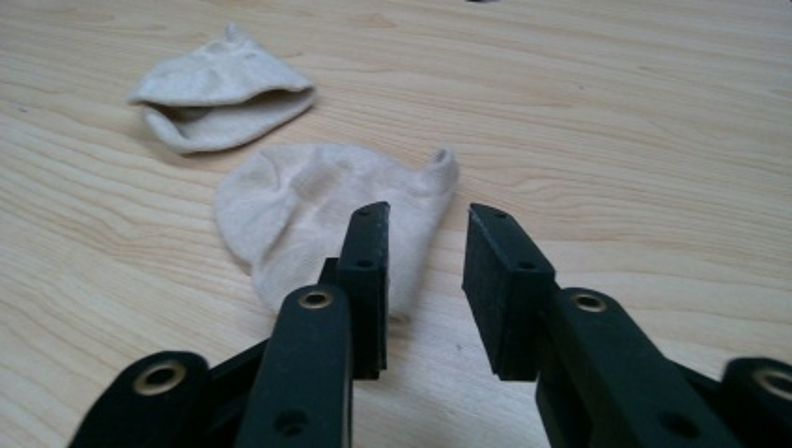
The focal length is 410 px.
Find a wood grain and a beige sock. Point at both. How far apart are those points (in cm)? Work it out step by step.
Wood grain: pixel (606, 105), depth ≈ 24.2 cm
Beige sock: pixel (219, 94), depth ≈ 21.5 cm
Offset in the image plane ≈ 22.0 cm
Depth offset = 24.2 − 21.5 = 2.7 cm
Straight-line distance = √(offset in the image plane² + depth offset²) = √(22.0² + 2.7²) = 22.2 cm
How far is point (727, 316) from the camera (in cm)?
15.4
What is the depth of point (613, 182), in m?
0.200
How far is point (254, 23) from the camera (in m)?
0.310
